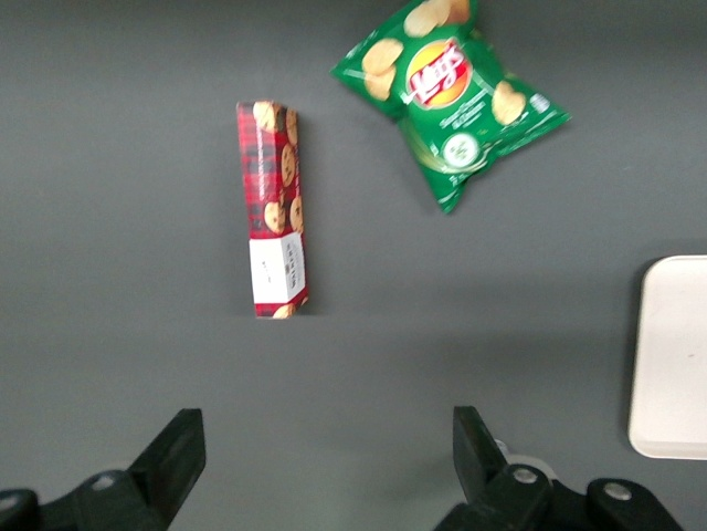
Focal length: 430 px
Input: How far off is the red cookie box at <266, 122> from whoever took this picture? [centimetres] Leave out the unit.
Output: 44.5
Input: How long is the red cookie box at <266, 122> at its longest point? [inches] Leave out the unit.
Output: 9.2
